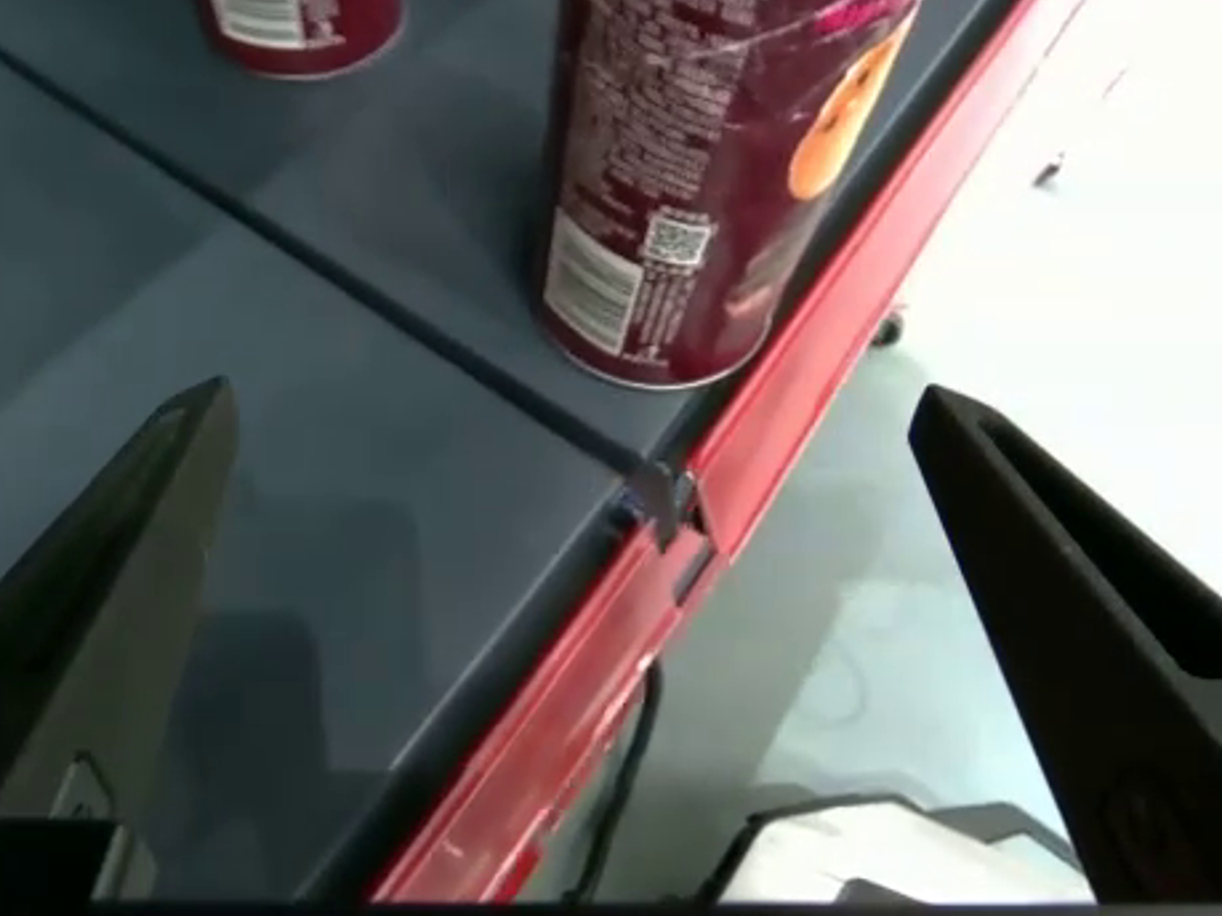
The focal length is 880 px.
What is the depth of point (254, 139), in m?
0.262
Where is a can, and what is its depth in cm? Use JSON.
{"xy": [307, 11], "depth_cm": 25.4}
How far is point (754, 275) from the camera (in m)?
0.199
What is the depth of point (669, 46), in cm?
15.4
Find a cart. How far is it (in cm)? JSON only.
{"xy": [22, 222], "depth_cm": 24.4}
